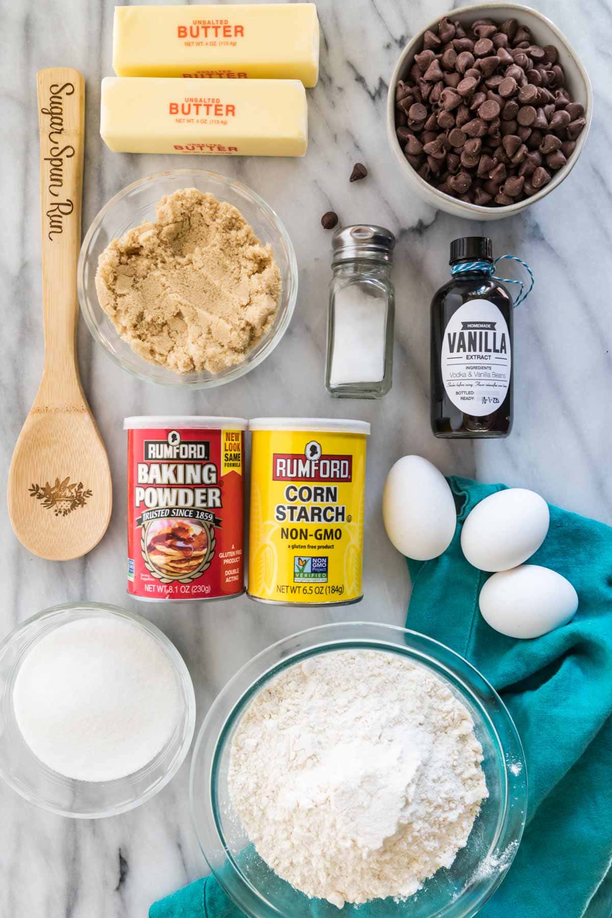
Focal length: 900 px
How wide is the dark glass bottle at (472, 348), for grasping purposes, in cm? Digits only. 4.5
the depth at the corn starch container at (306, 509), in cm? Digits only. 49.2
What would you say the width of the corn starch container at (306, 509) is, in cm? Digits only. 6.0
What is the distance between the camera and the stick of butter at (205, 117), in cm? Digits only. 52.6
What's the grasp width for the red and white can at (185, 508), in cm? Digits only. 6.2
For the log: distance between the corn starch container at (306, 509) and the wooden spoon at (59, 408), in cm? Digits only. 17.2
